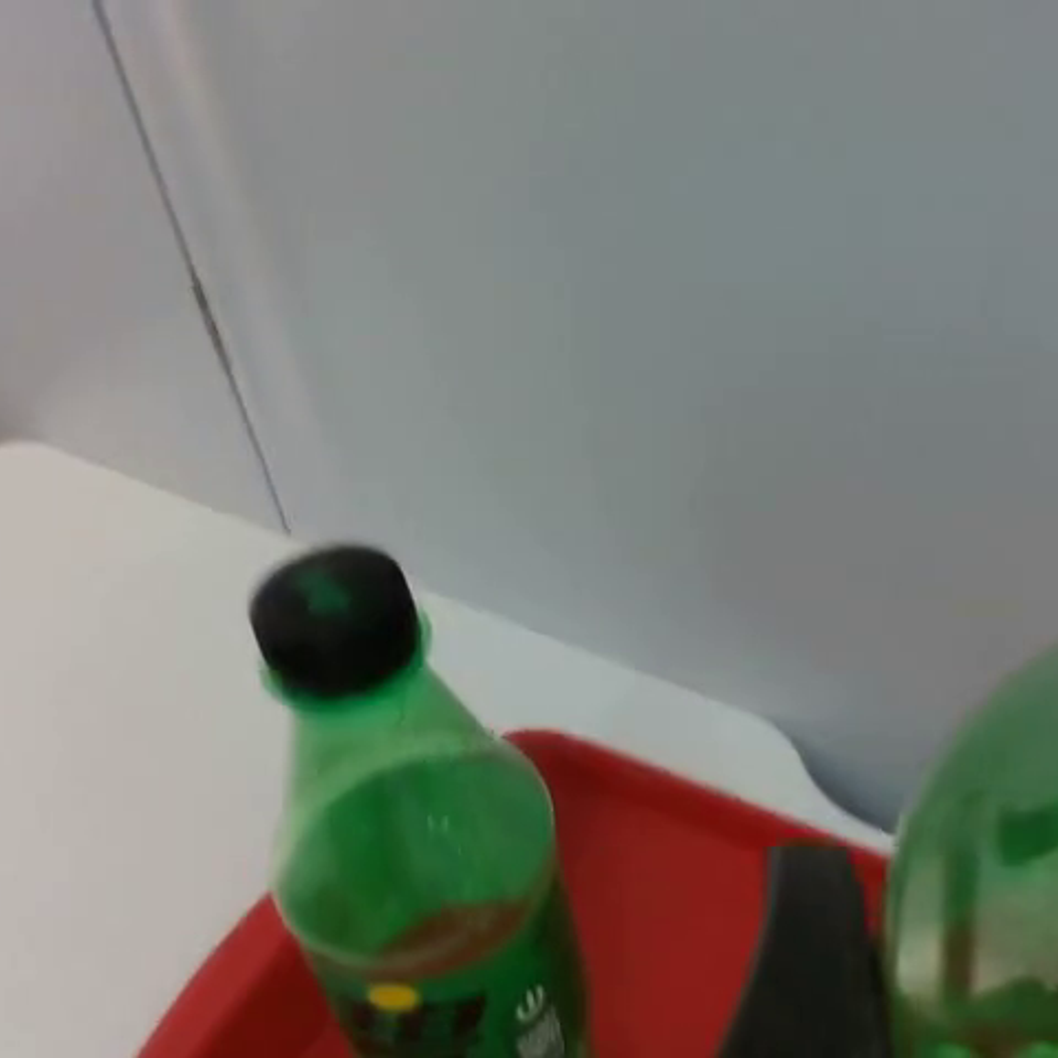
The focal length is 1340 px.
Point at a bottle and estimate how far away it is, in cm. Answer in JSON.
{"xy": [417, 891], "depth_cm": 28.3}
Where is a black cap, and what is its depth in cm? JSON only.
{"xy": [333, 616], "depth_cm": 25.1}
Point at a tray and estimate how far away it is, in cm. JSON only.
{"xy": [662, 854], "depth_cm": 49.7}
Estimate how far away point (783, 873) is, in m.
0.105
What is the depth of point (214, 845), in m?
0.527
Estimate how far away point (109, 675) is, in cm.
60.6
